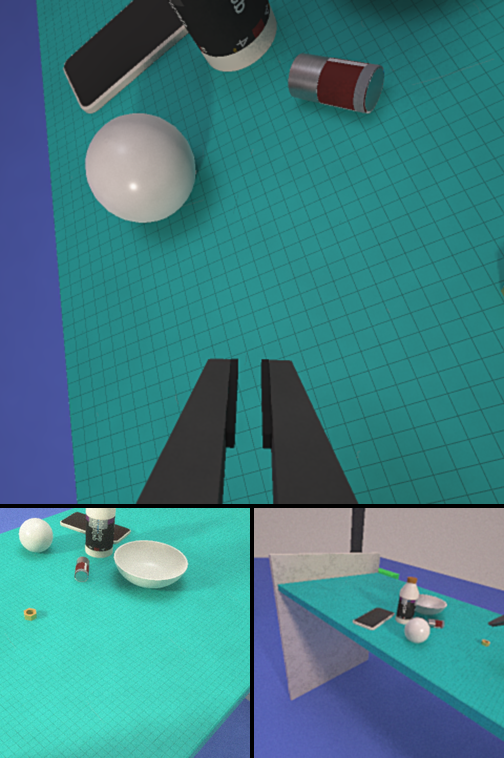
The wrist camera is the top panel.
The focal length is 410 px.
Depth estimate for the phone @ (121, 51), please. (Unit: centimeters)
34.0 cm.

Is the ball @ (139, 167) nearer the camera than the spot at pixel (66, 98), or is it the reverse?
The ball @ (139, 167).

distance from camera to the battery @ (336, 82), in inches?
9.2 in.

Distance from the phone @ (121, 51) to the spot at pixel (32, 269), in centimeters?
114.9 cm.

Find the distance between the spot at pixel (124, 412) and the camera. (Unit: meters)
0.247 m.

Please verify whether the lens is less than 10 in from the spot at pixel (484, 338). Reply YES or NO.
YES.

